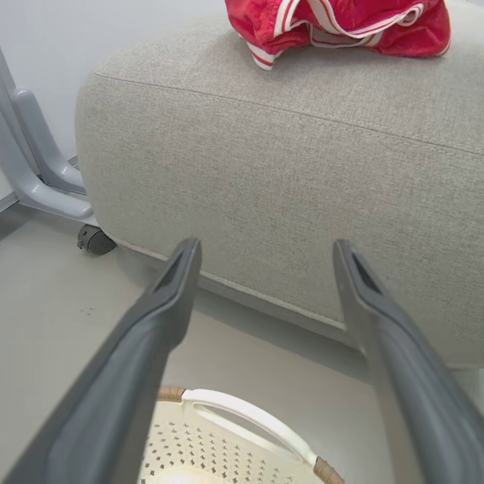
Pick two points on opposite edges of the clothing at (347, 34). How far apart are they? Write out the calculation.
Real span ≈ 19.4 cm
Edge pixels: (240, 34), (450, 34)
Span in the image = 450 − 240 = 210 px
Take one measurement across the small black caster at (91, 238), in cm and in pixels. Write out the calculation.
Real span ≈ 6.1 cm
Edge pixels: (79, 233), (112, 249)
Span in the image = √((112 − 79)² + (249 − 233)²) = 37 px
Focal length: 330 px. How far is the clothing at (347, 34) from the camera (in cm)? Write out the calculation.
Distance = focal length × real span ÷ span in the image = 330 × 19.4 ÷ 210 = 30.5 cm
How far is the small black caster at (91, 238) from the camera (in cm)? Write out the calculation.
Distance = focal length × real span ÷ span in the image = 330 × 6.1 ÷ 37 = 54.4 cm
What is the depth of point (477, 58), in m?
0.317
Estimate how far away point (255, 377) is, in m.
0.433
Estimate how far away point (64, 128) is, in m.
0.656
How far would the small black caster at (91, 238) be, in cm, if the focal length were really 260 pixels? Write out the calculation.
Distance = focal length × real span ÷ span in the image = 260 × 6.1 ÷ 37 = 42.9 cm
